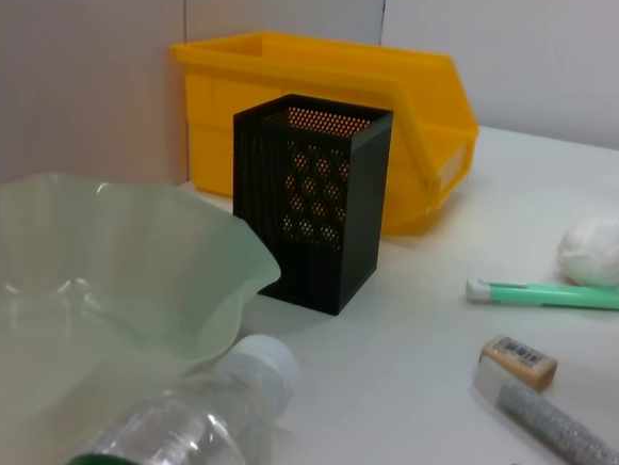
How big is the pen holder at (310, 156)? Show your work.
Real size ≈ 13.0 cm
Edges: (295, 303), (315, 98)
Apparent size = √((315 − 295)² + (303 − 98)²) = 206 px
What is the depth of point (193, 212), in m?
0.374
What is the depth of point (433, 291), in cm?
41.3
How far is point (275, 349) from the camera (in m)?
0.268
